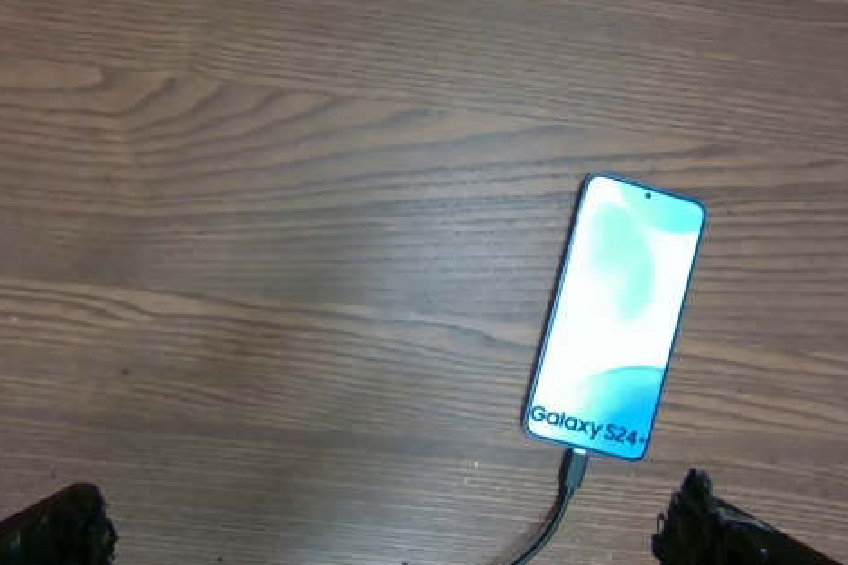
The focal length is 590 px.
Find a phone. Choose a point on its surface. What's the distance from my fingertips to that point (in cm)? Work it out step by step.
Where the fingertips would meet: pixel (390, 519), depth ~ 9.5 cm
Phone: pixel (637, 226), depth ~ 34.0 cm
Forward = object depth - fingertip depth = 34.0 - 9.5 = 24.5 cm
Right of the fingertips ~ 14.1 cm
Down from the fingertips ~ -8.3 cm
Total distance = sqrt(forward**2 + right**2 + down**2) = sqrt(24.5**2 + 14.1**2 + (-8.3)**2) = 29.5 cm
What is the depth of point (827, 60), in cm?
35.9
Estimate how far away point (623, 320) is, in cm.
34.0
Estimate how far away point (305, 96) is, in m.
0.34
